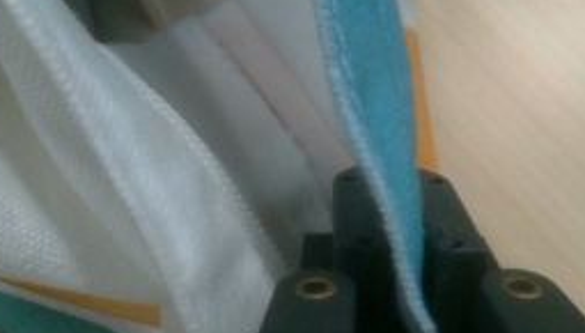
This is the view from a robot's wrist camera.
Out of the surface at [519, 194] and the surface at [308, 308], which one is the farther away? Reply in plain English. Farther: the surface at [519, 194]
What distance is the surface at [535, 79] from the camera at? Reply in plain English. That's 8.8 inches.
Depth to the surface at [579, 230], please. Reply in plain English. I'd say 7.5 inches.
how far is the surface at [308, 308] from the surface at [535, 79] in real life
Reply in plain English. approx 7.9 inches
